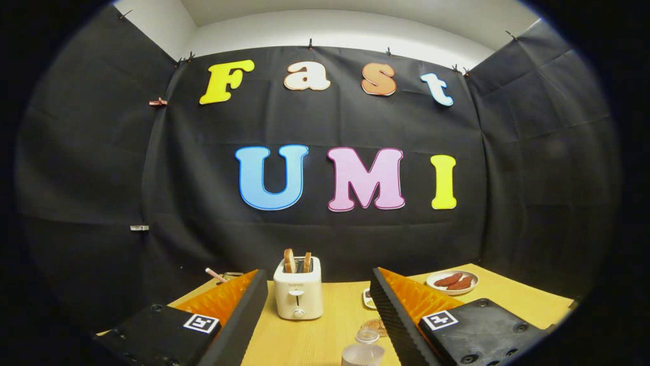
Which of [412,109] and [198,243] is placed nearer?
[198,243]

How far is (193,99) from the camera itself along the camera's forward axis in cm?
82.8

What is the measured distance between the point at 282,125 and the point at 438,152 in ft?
2.549

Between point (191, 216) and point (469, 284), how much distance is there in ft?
3.695

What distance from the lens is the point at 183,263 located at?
0.716 meters

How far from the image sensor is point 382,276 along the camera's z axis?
0.128 metres

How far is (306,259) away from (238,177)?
482 mm

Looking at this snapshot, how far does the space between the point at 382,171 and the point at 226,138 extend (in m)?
0.699

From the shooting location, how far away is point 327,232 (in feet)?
2.679

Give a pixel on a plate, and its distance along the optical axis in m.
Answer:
(452, 281), 0.578 m

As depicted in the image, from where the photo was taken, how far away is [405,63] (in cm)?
104.5

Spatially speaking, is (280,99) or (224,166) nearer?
(224,166)

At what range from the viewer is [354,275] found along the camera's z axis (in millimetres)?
807

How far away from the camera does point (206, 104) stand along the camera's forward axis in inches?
32.87

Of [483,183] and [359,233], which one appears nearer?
[359,233]

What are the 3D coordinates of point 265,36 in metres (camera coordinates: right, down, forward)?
(-0.373, -1.078, 0.986)

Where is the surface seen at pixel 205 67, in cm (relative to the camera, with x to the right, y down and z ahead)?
(-67.4, -75.3, 86.7)

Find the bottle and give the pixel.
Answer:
(361, 360)

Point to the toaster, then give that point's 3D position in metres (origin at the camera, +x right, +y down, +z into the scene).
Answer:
(297,296), at (-0.064, 0.308, 0.427)

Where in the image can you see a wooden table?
[302,356]

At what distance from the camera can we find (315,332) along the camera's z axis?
0.367m
